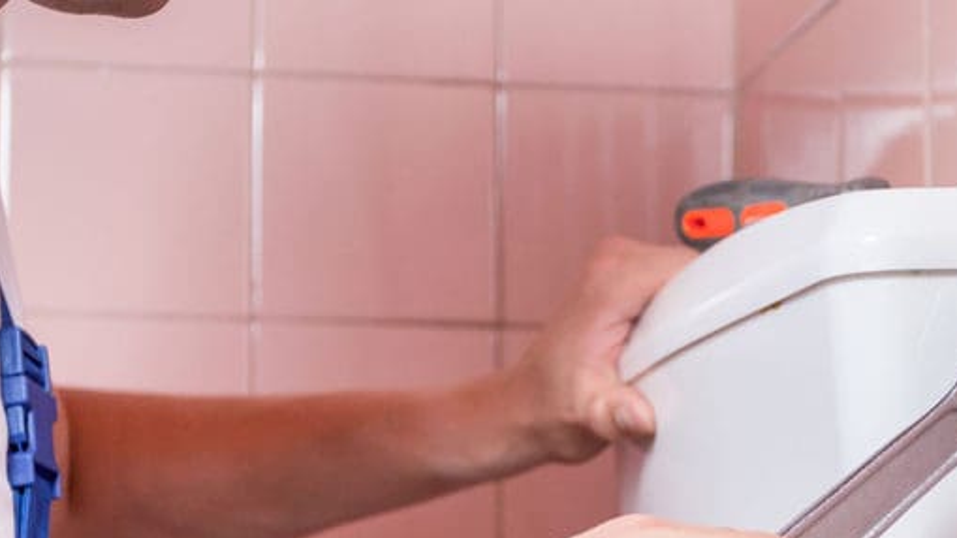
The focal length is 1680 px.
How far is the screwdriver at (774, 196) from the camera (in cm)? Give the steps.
Opposite edges: (685, 244), (883, 178)
Real span parallel to the image plane ≈ 10.0 cm
Span in the image = √((883 − 685)² + (244 − 178)²) = 209 px
Depth = focal length × real span ÷ span in the image = 1680 × 10.0 ÷ 209 = 80.4 cm
